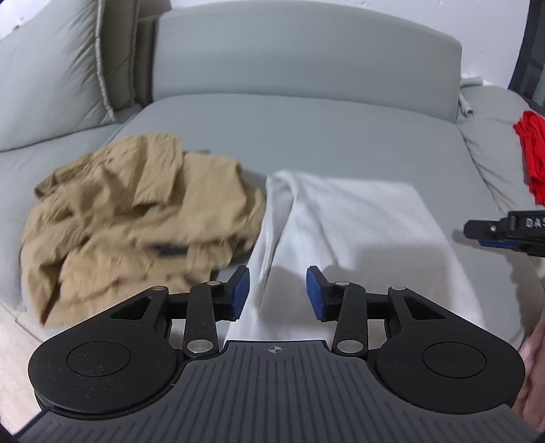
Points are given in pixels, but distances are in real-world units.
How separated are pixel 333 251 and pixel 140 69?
71.7 cm

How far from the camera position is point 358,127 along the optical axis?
18.03 inches

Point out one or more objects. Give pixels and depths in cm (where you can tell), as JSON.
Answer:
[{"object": "crumpled tan jacket", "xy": [136, 211], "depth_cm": 23.0}, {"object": "red garment", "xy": [531, 153]}, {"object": "sofa seat", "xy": [324, 136], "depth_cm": 42.9}]

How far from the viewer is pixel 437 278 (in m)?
0.21

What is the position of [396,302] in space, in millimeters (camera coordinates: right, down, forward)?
(44, 33, 83)

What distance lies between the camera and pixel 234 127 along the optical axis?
0.45 meters

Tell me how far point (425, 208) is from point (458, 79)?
516 millimetres

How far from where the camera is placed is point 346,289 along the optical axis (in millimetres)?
99

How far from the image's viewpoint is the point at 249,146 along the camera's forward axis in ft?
1.32

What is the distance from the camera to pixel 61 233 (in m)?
0.19

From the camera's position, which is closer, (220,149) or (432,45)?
(220,149)

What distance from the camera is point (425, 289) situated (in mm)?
204

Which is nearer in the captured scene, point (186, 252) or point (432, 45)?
point (186, 252)

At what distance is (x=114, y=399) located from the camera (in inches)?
1.40

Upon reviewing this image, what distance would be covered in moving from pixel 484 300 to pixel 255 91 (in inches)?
24.80

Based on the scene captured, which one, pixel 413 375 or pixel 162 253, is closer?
pixel 413 375

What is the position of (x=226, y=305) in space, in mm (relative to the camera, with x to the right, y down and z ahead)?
(-21, 36, 95)

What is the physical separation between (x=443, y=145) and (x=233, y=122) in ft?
1.43
